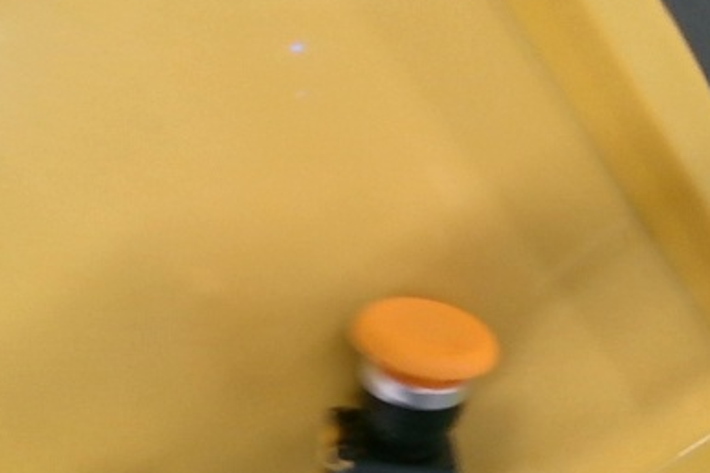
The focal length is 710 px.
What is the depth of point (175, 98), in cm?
18.9
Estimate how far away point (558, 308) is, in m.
0.216
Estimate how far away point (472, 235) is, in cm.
20.6
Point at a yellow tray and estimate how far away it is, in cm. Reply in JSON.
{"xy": [235, 101], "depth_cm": 19.0}
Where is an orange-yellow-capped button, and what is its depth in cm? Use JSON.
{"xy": [422, 341], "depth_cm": 18.8}
